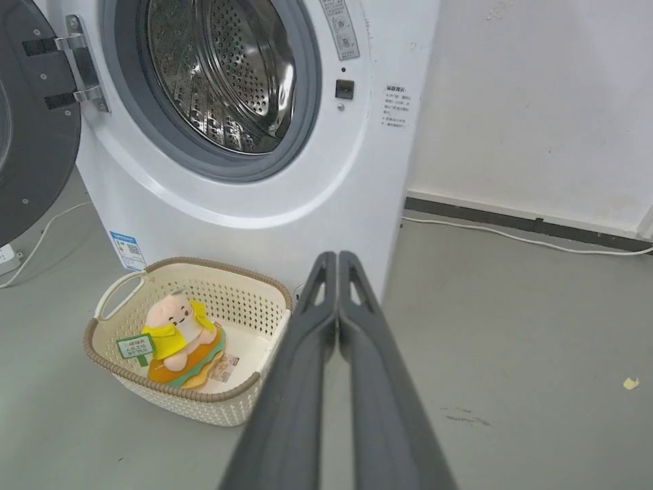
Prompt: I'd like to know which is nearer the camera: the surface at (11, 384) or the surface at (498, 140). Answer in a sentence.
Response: Between the surface at (11, 384) and the surface at (498, 140), the one more in the foreground is the surface at (11, 384).

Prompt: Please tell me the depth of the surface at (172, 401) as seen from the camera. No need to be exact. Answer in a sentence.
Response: Seen from the camera, the surface at (172, 401) lies at a depth of 0.49 m.

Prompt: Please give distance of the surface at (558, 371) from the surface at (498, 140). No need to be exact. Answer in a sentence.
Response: The segment joining the surface at (558, 371) and the surface at (498, 140) has a length of 0.57 m.

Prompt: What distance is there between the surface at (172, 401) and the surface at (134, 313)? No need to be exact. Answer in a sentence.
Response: As the crow flies, the surface at (172, 401) to the surface at (134, 313) is 0.19 m.

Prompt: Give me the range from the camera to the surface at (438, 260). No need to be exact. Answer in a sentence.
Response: Seen from the camera, the surface at (438, 260) lies at a depth of 0.90 m.

